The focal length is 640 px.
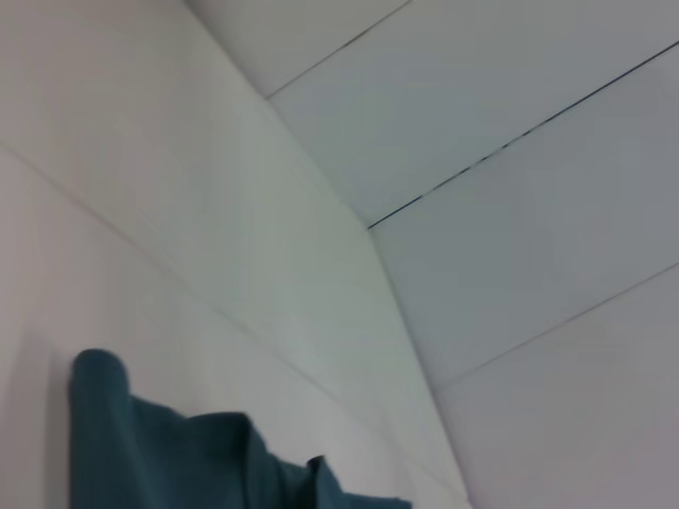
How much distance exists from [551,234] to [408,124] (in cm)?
31.3

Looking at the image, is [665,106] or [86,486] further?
[665,106]

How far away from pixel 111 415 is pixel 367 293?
2.442 ft

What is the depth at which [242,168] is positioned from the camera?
770 millimetres

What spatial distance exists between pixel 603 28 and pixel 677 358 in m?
0.56

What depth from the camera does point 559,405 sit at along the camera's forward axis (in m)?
0.98

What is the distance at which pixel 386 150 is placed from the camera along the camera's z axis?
3.882ft

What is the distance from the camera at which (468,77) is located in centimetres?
111.3

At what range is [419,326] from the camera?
3.819 ft

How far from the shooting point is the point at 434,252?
3.999ft

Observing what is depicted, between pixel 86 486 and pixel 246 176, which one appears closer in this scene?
pixel 86 486

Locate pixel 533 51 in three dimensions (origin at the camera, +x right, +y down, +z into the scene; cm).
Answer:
(33.9, -35.3, 110.4)

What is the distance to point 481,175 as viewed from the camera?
1.24m

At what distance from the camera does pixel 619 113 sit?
3.773 feet

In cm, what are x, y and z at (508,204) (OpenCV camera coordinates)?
(32.1, -10.1, 118.5)

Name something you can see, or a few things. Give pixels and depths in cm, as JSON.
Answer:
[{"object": "blue shirt", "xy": [181, 457], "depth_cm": 35.4}, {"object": "white table", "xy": [213, 212], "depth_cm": 61.2}]

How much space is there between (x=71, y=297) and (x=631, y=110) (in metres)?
1.07

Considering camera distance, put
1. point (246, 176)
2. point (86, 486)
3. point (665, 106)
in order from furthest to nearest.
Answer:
point (665, 106) > point (246, 176) > point (86, 486)
